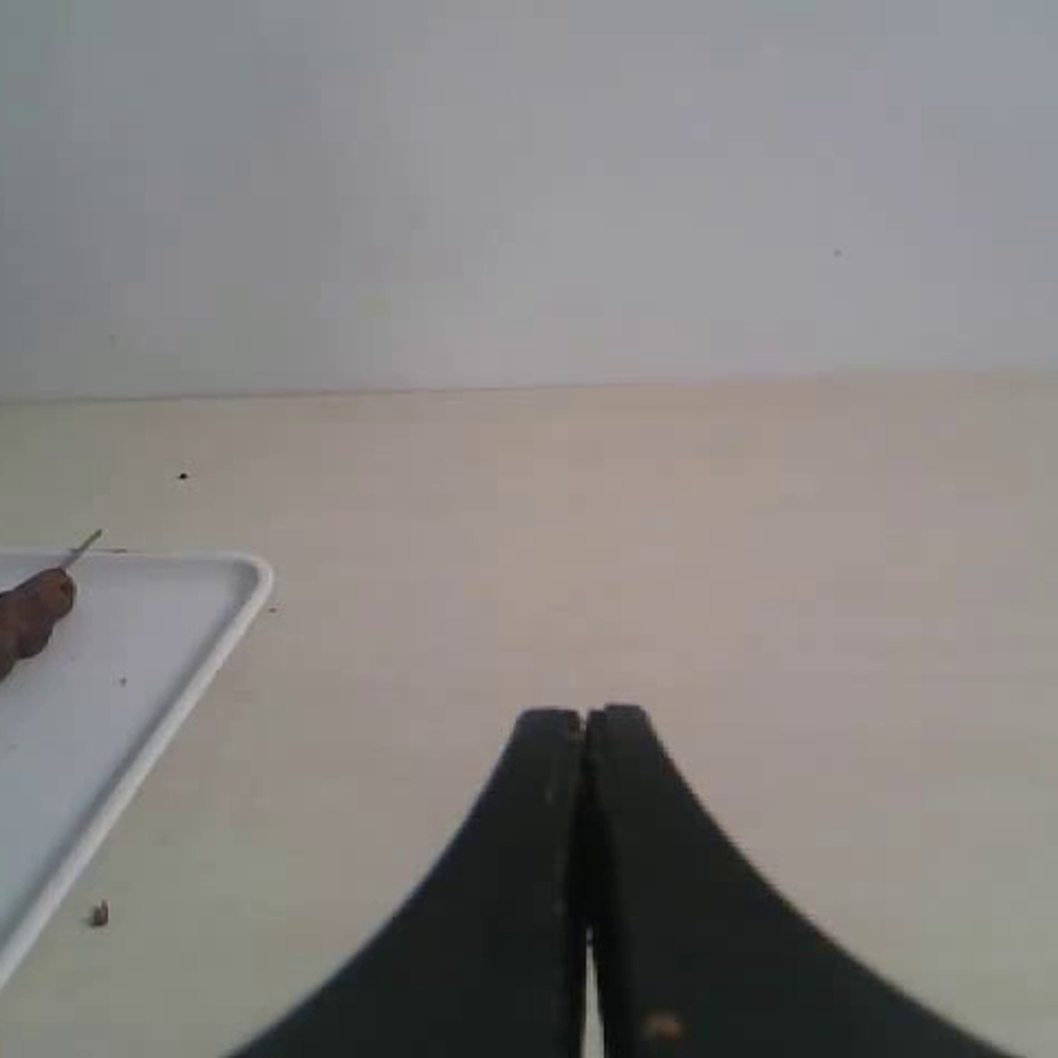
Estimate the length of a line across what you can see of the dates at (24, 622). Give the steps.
Physical size ≈ 2.9 cm
Edge pixels: (0, 593), (43, 645)
Size in pixels = √((43 - 0)² + (645 - 593)²) = 67 px
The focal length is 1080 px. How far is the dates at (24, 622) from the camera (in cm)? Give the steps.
Distance = focal length × physical size / size in pixels = 1080 × 2.9 / 67 = 46.7 cm
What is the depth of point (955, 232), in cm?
61.4
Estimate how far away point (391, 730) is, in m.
0.42
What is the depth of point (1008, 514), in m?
0.51
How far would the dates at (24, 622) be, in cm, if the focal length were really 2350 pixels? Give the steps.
Distance = focal length × physical size / size in pixels = 2350 × 2.9 / 67 = 101.7 cm
